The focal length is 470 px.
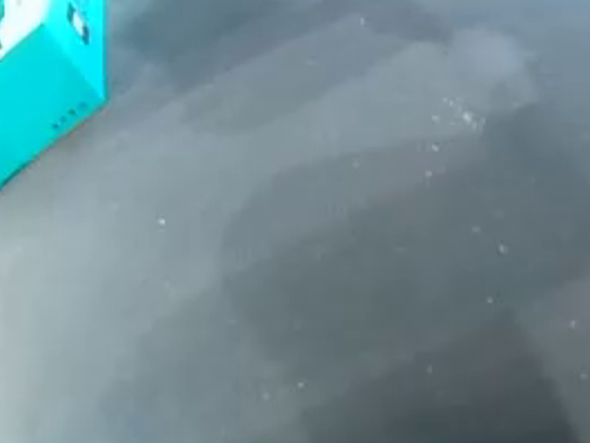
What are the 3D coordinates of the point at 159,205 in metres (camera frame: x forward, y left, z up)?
(0.406, 0.120, 0.017)

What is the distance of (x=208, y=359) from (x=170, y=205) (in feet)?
0.47

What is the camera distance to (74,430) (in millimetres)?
329

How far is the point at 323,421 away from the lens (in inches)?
10.85

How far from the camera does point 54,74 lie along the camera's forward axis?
1.493 feet

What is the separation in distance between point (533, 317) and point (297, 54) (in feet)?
1.09

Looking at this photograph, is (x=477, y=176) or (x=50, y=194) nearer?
(x=477, y=176)

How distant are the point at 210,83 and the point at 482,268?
1.071ft

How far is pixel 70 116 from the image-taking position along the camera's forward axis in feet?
1.66

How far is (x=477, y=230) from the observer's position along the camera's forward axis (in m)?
0.31

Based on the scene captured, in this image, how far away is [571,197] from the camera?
299mm

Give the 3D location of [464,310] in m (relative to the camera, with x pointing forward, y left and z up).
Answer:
(0.283, -0.107, -0.056)

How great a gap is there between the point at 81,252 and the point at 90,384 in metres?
0.12

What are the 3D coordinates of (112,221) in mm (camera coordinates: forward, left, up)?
(416, 170, 6)

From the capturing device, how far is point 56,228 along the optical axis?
0.44m

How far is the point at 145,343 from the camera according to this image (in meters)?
0.34

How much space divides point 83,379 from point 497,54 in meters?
0.45

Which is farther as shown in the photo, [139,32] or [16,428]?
[139,32]

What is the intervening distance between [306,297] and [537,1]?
0.39 metres

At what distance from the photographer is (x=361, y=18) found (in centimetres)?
45.9

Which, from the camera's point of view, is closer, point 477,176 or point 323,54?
point 477,176

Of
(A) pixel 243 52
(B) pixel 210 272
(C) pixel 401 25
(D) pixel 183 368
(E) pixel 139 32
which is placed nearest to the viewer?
(D) pixel 183 368

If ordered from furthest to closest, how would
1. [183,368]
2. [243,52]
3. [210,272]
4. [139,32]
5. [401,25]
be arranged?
[139,32] > [243,52] > [401,25] > [210,272] > [183,368]
